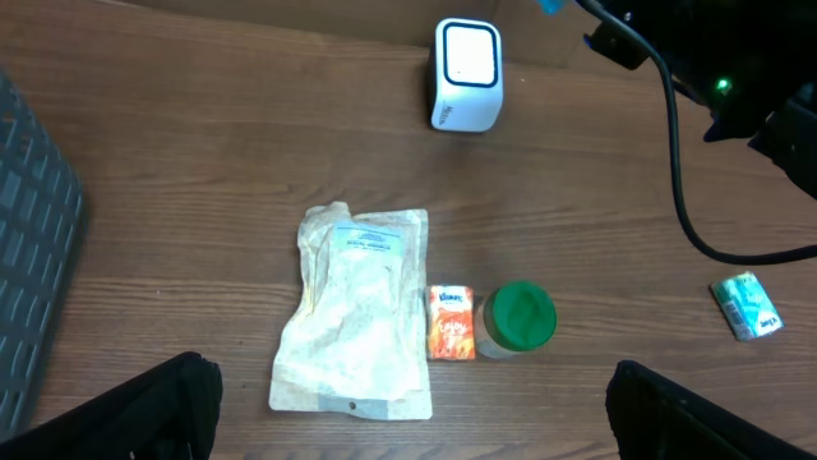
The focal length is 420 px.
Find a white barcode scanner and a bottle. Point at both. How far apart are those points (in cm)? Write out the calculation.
White barcode scanner: pixel (466, 50), depth ≈ 52.7 cm
Bottle: pixel (515, 314), depth ≈ 39.3 cm
Offset across the image ≈ 31.1 cm
Depth offset = 52.7 - 39.3 = 13.4 cm
Straight-line distance = √(offset across the image² + depth offset²) = √(31.1² + 13.4²) = 33.9 cm
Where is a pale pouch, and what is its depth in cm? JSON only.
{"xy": [350, 368], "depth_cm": 40.3}
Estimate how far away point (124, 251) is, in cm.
42.7
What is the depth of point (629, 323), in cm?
50.9
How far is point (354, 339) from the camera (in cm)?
41.1
